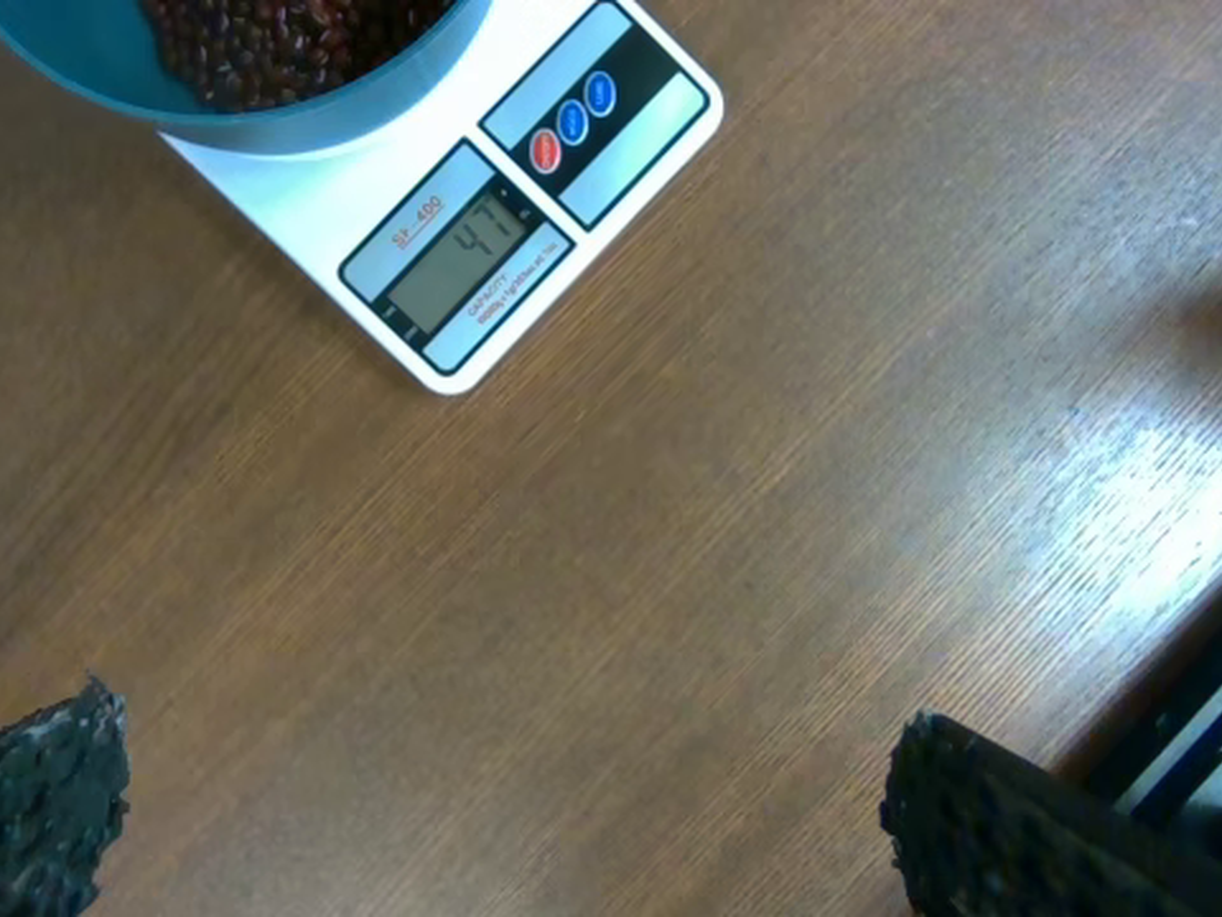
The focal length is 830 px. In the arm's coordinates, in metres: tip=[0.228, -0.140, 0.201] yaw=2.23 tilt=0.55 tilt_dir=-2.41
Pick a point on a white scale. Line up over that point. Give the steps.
White scale: at (444, 220)
Where the gripper would land: (544, 602)
Offset right in the image ~ -0.036 m
Offset up in the image ~ 0.137 m
Image right, in the arm's axes = (cos(yaw), sin(yaw)) = (cos(2.23), sin(2.23)) = (-0.612, 0.790)
Image up, in the arm's axes = (-sin(yaw), cos(yaw)) = (-0.790, -0.612)
Move = offset right * image right + offset up * image up = -0.036 * (-0.612, 0.790) + 0.137 * (-0.790, -0.612) = (-0.086, -0.112) m
Goal = tip + move = (0.228, -0.140) + (-0.086, -0.112) = (0.142, -0.252) m
Length of the move = sqrt((-0.086)**2 + (-0.112)**2) = 0.141 m
Lined up before moving (within 0.02 m)? 0.141 >= 0.02, so no
